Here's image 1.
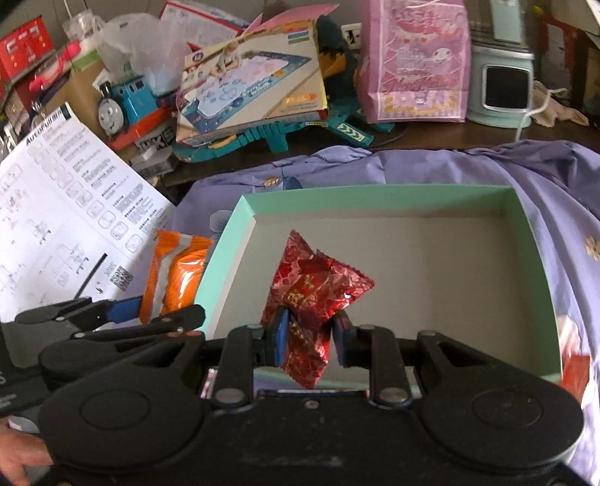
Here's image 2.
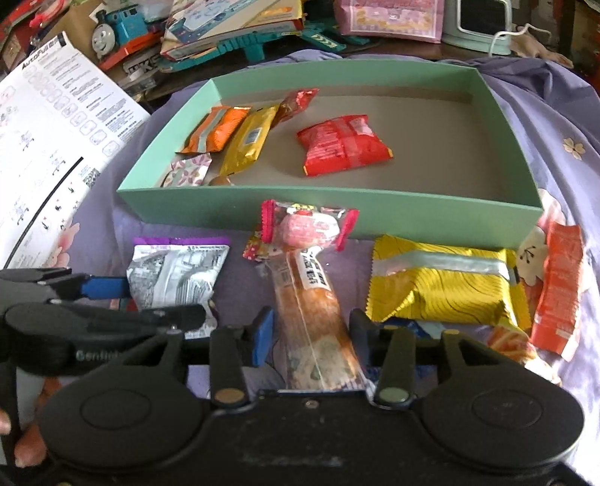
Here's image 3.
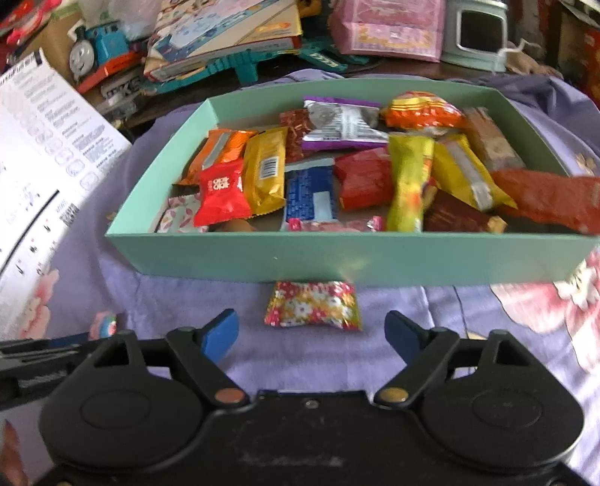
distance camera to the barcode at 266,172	24.4 cm
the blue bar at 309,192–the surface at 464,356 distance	17.9 cm
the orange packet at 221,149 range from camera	28.0 cm
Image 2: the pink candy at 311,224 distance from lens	18.8 cm
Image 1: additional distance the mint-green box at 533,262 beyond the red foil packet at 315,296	10.0 cm
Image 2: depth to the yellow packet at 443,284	16.0 cm
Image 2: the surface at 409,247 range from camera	18.5 cm
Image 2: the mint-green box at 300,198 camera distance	18.9 cm
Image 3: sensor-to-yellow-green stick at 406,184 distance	18.5 cm
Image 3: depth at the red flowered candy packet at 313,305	17.0 cm
